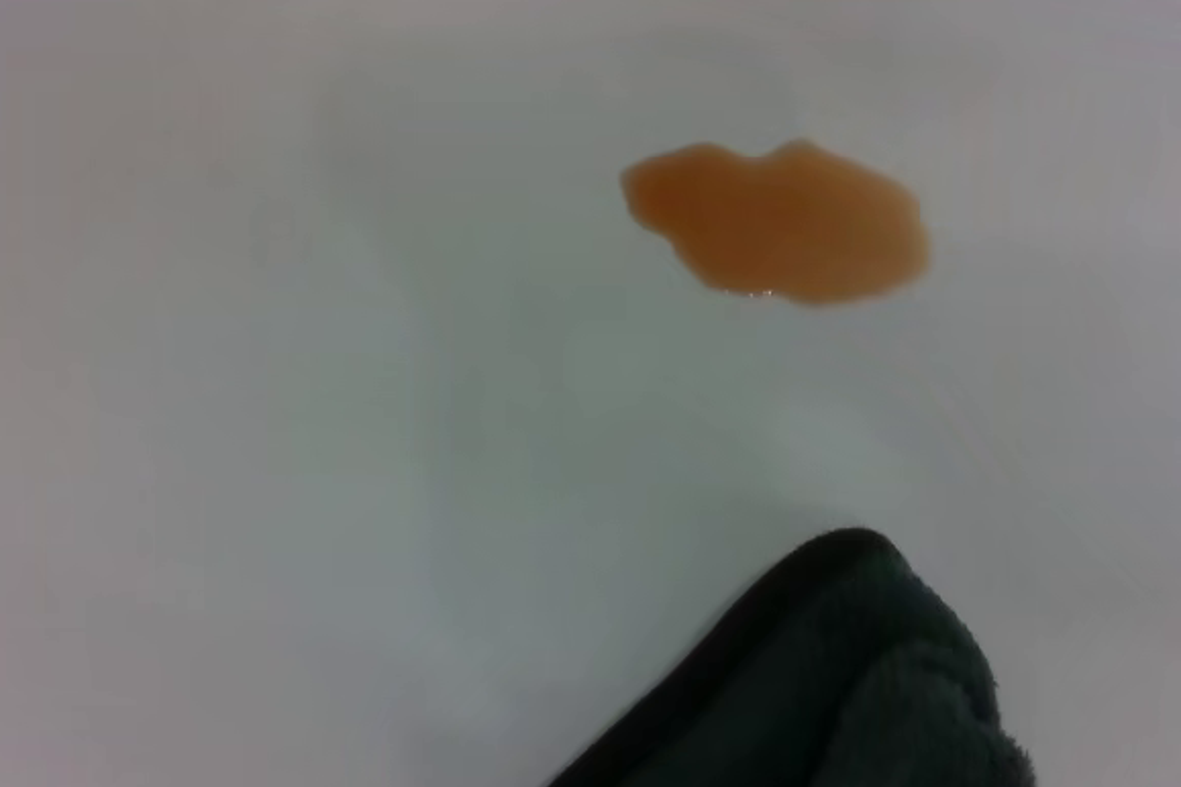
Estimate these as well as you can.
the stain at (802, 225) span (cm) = 5.6
